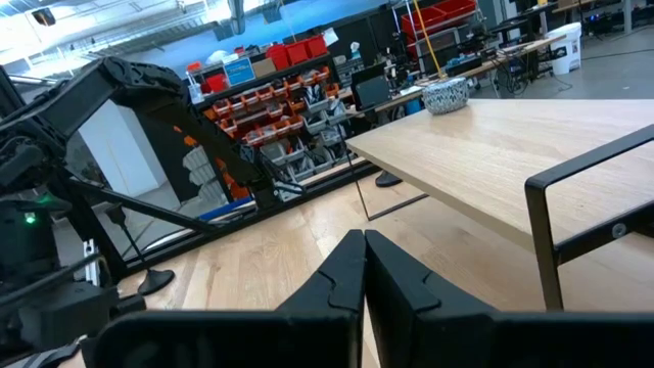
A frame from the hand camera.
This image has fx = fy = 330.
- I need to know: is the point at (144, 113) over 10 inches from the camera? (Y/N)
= Y
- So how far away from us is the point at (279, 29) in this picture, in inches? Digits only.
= 158.4
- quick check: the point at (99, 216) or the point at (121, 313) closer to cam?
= point at (121, 313)
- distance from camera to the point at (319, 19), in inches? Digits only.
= 158.7
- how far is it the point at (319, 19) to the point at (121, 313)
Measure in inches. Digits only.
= 168.6
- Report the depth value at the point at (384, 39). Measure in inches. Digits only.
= 160.9
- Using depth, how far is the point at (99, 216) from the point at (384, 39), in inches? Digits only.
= 159.5
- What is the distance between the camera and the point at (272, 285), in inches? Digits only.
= 19.3
